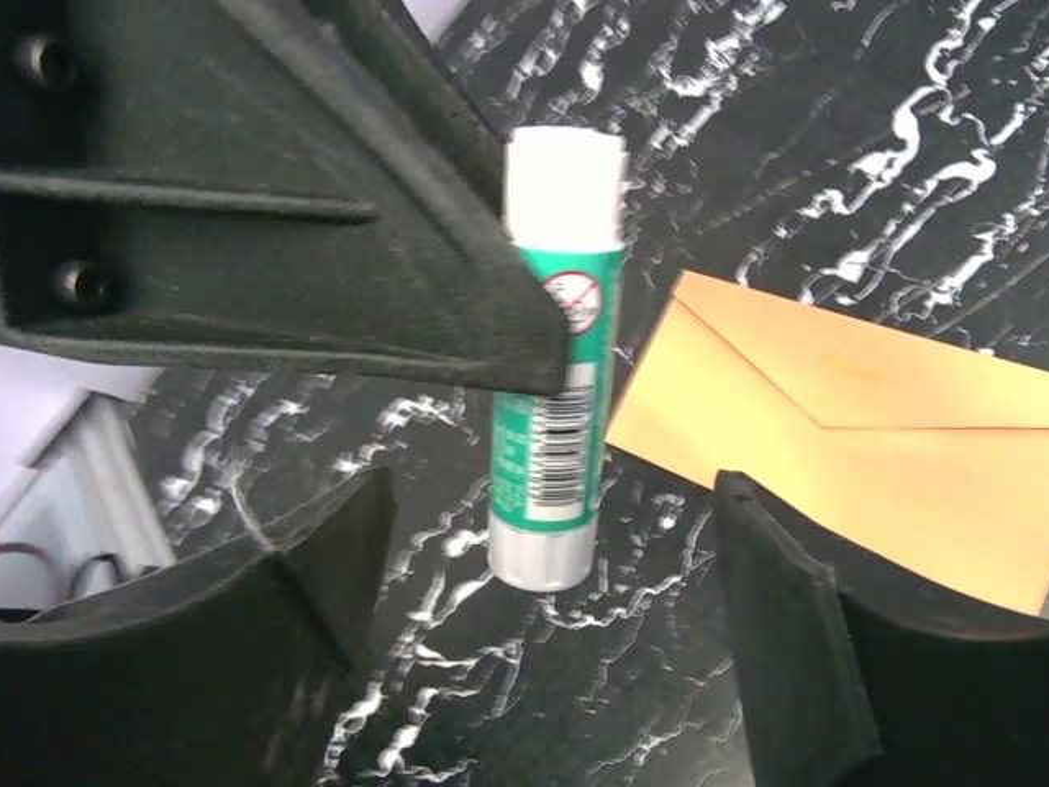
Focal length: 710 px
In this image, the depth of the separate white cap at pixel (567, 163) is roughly 10 centimeters.
